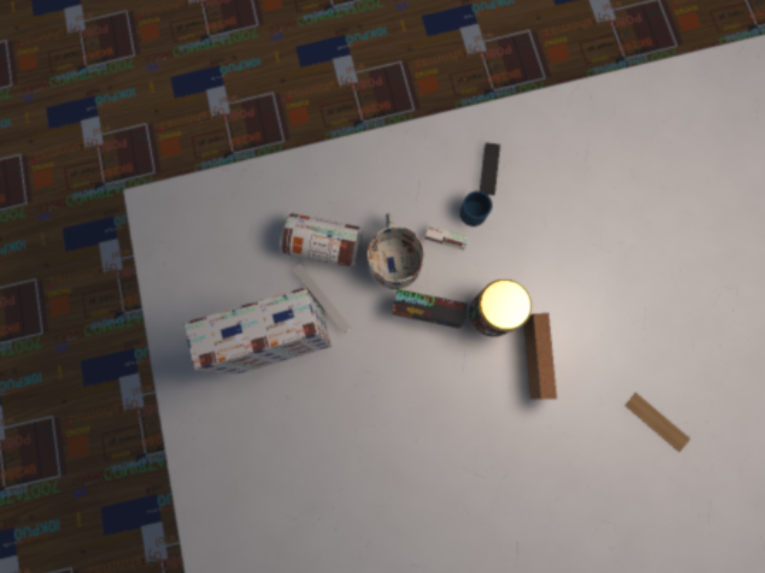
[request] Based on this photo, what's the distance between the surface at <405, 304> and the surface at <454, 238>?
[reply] About 13.9 centimeters
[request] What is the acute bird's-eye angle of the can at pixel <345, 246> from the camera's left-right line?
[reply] About 12°
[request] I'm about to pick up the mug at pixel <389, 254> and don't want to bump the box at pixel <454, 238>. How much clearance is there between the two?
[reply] About 2.0 centimeters
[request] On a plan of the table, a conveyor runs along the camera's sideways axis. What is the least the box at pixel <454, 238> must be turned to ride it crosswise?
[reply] About 73°
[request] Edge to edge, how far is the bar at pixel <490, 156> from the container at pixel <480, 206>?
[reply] About 1.3 centimeters
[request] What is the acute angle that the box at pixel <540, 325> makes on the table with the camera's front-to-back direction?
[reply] About 3°
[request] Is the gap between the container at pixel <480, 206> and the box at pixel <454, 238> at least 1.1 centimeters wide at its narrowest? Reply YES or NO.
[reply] YES
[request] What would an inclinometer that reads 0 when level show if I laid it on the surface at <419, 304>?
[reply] About 0°
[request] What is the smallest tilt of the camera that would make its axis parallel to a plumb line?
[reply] About 9°
